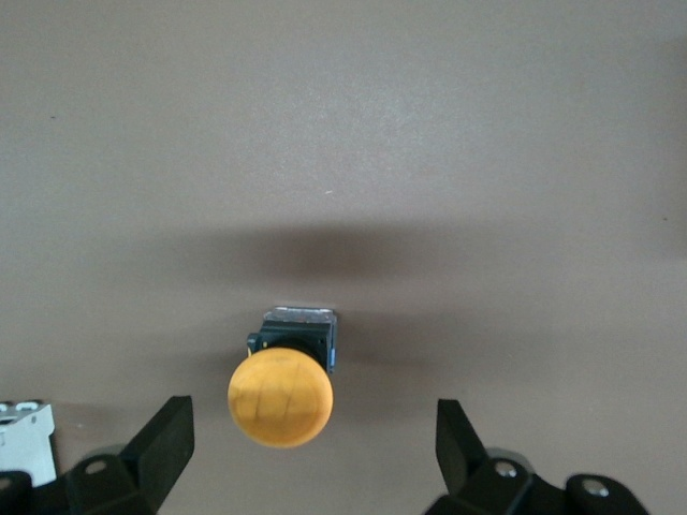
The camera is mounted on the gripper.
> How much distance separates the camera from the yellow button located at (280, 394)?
Approx. 15.1 centimetres.
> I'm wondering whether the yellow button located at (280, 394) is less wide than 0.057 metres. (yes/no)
Yes.
